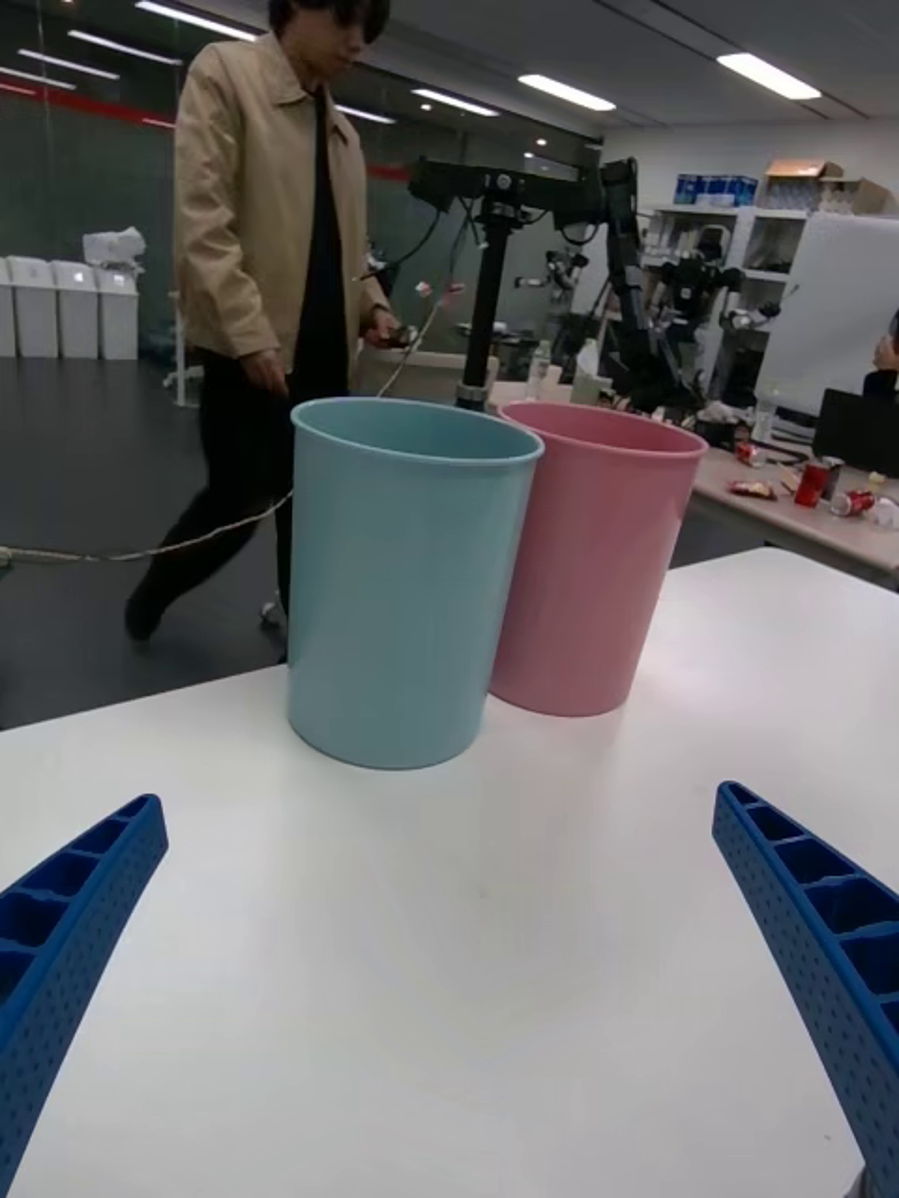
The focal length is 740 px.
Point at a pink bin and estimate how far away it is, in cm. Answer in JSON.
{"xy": [590, 556], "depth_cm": 53.4}
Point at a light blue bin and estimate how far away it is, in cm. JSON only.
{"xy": [405, 577], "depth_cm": 44.1}
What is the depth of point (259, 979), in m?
0.351
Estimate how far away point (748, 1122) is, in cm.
31.8
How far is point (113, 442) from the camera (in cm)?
417.6
